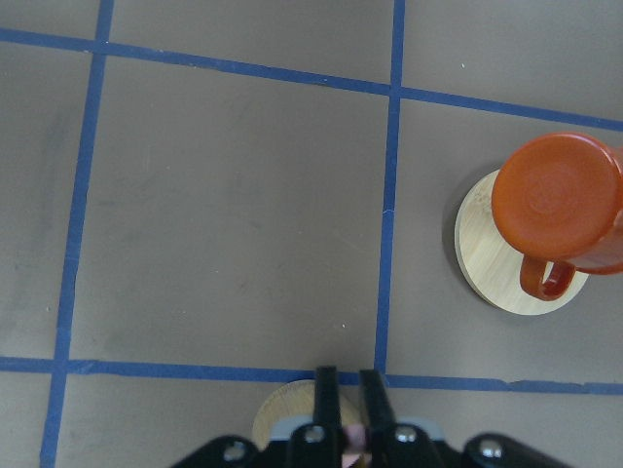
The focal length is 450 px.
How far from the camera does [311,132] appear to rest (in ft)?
1.201

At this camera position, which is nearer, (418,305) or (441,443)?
(441,443)

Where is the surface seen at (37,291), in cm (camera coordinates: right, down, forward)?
(-19.8, 4.1, 32.3)

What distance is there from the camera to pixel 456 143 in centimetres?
38.7

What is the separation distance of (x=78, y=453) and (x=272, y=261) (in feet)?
0.634

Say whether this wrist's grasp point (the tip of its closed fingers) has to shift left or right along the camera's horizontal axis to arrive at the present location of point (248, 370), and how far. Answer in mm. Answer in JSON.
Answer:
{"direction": "left", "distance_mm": 61}

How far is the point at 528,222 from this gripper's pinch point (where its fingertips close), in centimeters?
14.1

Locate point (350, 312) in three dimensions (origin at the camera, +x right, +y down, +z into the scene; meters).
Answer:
(0.030, 0.062, 0.360)

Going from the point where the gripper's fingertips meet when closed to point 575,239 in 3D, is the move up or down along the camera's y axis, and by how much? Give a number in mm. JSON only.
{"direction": "up", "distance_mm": 55}

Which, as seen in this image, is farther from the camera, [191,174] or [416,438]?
[191,174]

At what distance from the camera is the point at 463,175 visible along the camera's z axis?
0.386 m

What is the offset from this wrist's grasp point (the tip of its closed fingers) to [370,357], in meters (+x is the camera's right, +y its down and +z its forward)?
(0.033, 0.040, 0.200)

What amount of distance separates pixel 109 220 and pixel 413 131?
251 millimetres

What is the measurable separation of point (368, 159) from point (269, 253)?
112 millimetres

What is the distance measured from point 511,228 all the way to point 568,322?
8.03 inches

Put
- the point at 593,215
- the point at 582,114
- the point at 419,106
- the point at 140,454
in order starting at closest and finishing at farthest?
the point at 593,215 → the point at 140,454 → the point at 419,106 → the point at 582,114

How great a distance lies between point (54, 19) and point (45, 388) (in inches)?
10.70

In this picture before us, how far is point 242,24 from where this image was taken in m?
0.364

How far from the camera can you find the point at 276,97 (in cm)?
36.3

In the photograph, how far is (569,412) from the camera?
1.263 ft

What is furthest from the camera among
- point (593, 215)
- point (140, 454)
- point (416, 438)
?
point (140, 454)

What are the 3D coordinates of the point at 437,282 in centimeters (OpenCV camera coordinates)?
(10.2, 4.0, 37.4)

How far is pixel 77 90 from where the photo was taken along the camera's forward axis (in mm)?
339

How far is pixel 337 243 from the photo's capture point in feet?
1.190

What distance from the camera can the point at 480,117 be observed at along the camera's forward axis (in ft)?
1.287

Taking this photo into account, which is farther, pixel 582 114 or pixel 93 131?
pixel 582 114

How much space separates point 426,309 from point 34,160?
0.321 meters
